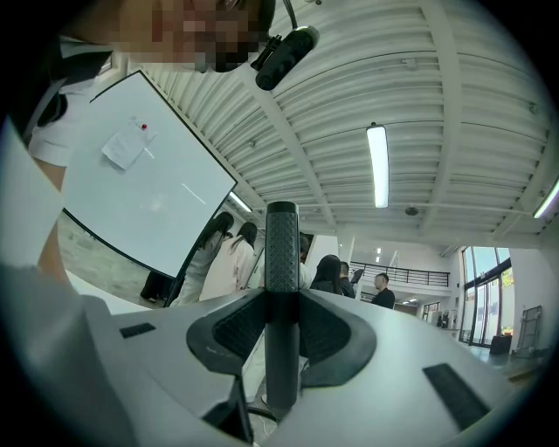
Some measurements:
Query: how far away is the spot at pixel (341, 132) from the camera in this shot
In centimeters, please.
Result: 131.4 centimeters
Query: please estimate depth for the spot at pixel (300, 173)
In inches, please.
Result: 85.9 inches
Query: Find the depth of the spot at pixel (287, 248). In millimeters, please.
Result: 97 millimeters
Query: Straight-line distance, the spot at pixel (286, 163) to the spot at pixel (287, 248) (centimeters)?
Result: 227.2 centimeters
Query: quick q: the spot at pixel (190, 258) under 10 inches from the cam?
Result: No
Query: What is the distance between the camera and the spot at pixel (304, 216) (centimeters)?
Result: 330.1 centimeters
